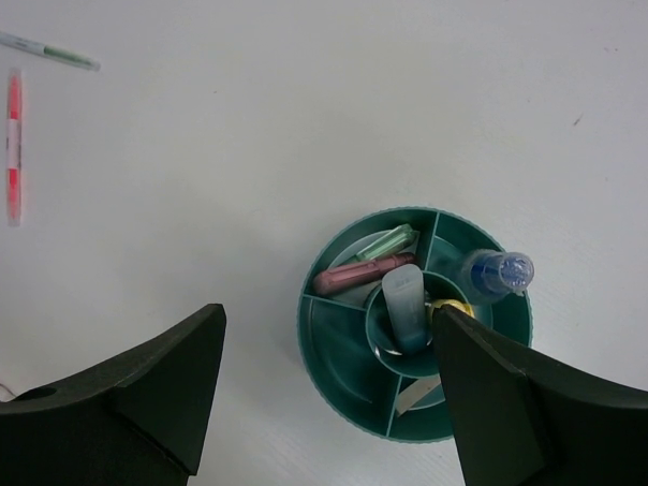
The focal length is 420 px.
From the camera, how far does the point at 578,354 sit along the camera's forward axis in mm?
341

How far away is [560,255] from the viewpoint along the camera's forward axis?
0.354 metres

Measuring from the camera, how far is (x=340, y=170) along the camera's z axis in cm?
37.9

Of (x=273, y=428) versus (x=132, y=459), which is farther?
(x=273, y=428)

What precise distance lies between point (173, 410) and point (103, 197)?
1.124 ft

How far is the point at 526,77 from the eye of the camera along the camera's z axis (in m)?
0.380

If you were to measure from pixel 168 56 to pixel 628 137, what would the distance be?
0.428 m

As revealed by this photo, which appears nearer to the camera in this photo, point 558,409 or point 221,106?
point 558,409

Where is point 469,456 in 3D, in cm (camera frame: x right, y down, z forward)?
(3.9, 5.7, 11.0)

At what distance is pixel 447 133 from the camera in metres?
0.377

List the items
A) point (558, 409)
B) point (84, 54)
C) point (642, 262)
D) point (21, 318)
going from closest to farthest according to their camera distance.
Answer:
point (558, 409) → point (642, 262) → point (21, 318) → point (84, 54)

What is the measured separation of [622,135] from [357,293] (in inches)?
11.05

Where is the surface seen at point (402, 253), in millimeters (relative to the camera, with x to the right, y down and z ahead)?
(60, 8, 317)

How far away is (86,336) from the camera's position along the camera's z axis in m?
0.372

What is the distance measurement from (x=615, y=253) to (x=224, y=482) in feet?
1.255

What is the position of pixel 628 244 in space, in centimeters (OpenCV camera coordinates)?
(26.1, 0.1, 35.2)

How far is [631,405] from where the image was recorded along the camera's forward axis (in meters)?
0.059

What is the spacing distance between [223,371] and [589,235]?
336 mm

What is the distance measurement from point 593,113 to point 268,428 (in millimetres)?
397

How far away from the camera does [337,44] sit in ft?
1.302

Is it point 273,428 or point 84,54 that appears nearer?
point 273,428

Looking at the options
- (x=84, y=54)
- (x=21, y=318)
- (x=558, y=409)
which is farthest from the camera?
(x=84, y=54)

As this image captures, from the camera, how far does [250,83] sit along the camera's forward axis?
1.303 feet
